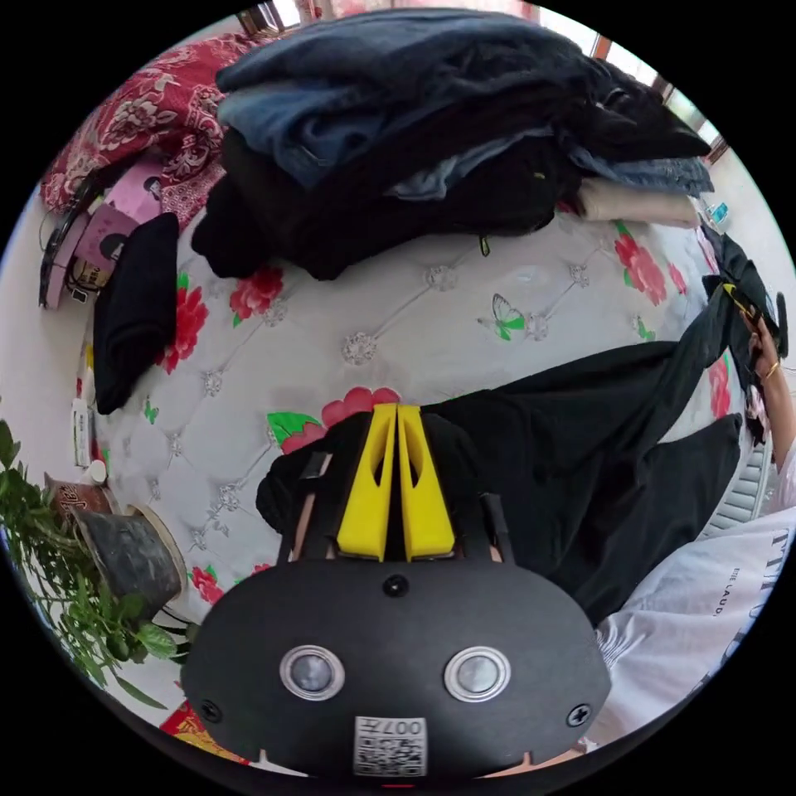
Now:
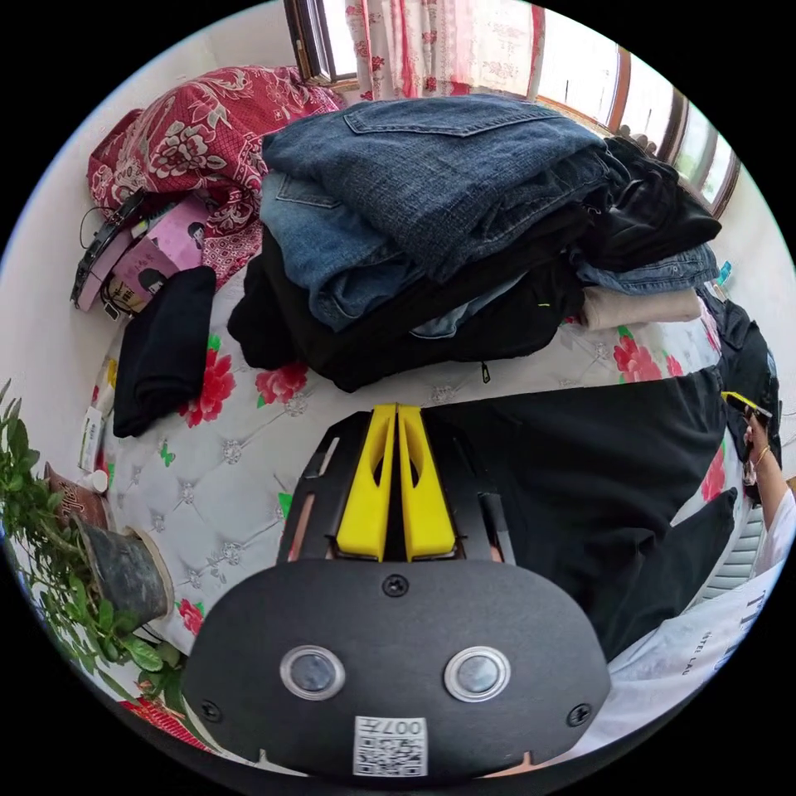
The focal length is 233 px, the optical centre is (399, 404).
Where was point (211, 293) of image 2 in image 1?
[175, 237]
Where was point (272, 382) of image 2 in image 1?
[246, 297]
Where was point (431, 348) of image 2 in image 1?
[420, 213]
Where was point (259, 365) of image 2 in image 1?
[229, 273]
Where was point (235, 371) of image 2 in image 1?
[206, 299]
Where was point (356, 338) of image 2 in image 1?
[332, 197]
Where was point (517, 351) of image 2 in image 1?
[517, 219]
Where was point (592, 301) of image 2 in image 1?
[587, 190]
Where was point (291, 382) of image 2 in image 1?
[266, 291]
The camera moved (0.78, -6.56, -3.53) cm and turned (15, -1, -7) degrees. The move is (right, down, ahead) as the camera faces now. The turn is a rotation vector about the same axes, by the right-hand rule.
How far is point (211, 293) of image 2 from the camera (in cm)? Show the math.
In image 1: (175, 237)
Lens distortion: too large to triangulate
Depth by eye ≈ 39.7 cm
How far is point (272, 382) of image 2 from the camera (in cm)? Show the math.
In image 1: (246, 297)
Lens distortion: too large to triangulate
Depth by eye ≈ 33.6 cm
